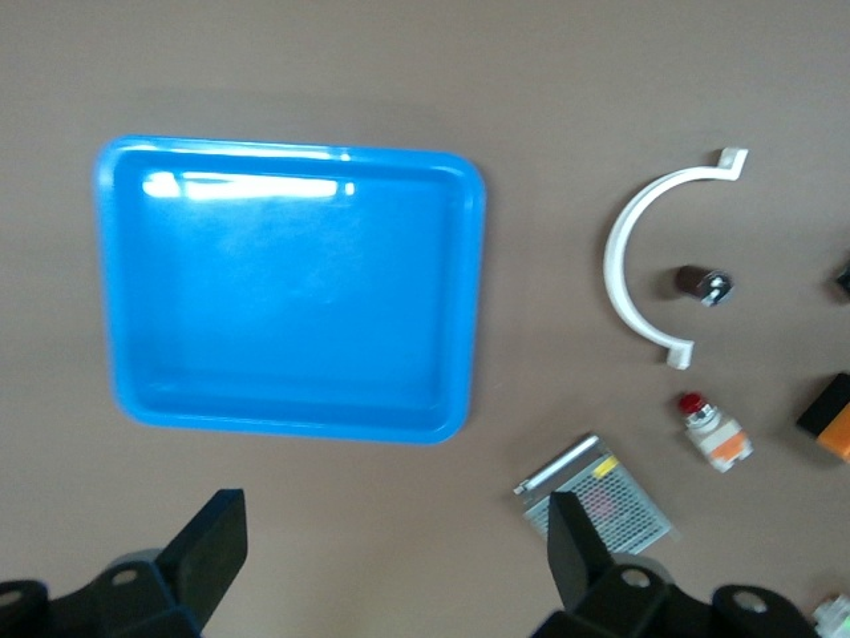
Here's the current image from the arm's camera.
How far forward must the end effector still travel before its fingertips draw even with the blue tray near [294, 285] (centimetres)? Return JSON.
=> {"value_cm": 32.9}
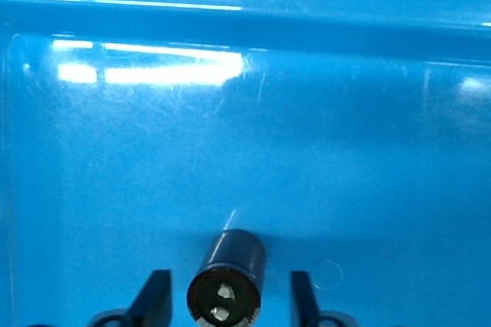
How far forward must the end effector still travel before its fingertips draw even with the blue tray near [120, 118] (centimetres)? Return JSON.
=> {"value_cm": 3.7}
